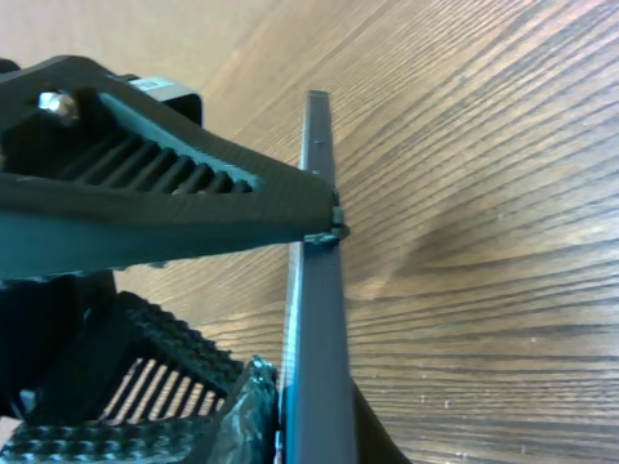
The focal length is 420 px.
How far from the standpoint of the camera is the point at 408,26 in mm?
286

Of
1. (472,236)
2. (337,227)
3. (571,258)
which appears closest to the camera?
(337,227)

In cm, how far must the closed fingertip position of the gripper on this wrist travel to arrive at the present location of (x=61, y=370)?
8.7

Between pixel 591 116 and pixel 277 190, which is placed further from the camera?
pixel 591 116

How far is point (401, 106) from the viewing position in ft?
0.878

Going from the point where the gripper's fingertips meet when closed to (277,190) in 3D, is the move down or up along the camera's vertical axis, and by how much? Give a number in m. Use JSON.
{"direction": "up", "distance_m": 0.043}

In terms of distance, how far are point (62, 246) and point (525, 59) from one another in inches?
8.68

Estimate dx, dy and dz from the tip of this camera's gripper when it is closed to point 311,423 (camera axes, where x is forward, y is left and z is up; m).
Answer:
(-0.042, -0.001, 0.010)

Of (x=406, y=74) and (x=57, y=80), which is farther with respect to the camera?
(x=406, y=74)

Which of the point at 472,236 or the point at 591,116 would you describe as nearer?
the point at 591,116

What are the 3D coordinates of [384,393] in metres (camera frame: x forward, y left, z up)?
(0.215, -0.039, -0.083)

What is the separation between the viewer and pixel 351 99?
315 millimetres

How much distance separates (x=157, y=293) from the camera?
525 millimetres

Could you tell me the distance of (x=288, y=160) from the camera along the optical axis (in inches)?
14.28

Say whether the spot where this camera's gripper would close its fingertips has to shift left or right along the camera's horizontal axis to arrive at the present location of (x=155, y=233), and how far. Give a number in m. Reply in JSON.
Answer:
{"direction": "left", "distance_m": 0.024}

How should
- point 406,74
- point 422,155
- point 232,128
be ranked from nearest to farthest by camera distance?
point 422,155 → point 406,74 → point 232,128

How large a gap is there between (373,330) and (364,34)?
0.753 feet

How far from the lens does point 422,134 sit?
24.6cm

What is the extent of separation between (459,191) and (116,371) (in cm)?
17.4

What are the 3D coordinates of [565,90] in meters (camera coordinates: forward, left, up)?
(0.185, -0.114, 0.063)

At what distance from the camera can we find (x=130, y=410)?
0.126 metres

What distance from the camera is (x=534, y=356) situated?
0.165 m

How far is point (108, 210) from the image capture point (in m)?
0.066

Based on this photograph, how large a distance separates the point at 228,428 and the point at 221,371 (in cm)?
7.7

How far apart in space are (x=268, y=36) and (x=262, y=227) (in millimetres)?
466

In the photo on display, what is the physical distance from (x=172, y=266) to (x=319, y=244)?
0.470 meters

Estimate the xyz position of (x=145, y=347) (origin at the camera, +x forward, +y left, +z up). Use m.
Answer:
(0.145, 0.057, -0.040)
